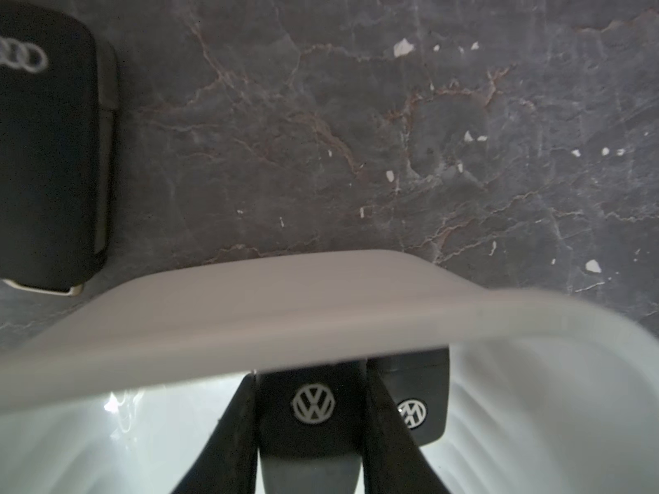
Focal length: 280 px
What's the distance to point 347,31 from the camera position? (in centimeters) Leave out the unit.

8.6

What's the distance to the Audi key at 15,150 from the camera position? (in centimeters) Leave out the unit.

6.1

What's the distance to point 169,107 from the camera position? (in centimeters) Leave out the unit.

8.0

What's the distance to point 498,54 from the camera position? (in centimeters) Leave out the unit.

9.8

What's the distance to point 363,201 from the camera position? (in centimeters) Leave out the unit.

10.1

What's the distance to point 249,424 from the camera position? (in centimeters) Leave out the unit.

7.1

